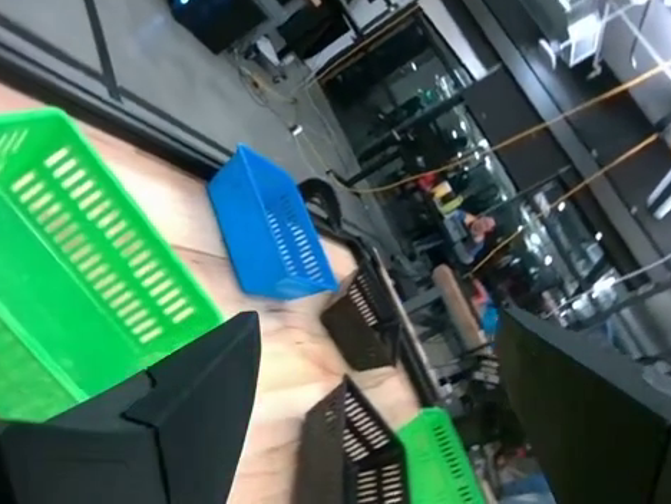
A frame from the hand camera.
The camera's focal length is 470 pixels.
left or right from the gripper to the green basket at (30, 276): left
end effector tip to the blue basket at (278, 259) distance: 31.7 centimetres
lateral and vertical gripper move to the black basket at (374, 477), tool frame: right by 2.6 centimetres / down by 29.8 centimetres
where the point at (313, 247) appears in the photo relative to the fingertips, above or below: above
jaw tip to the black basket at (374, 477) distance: 38.6 centimetres
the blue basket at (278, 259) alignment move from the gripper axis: left by 6.3 centimetres / down by 9.5 centimetres
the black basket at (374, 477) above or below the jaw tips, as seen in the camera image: below
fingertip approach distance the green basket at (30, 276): 13.3 centimetres
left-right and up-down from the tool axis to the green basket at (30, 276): left by 17.6 centimetres / down by 4.3 centimetres
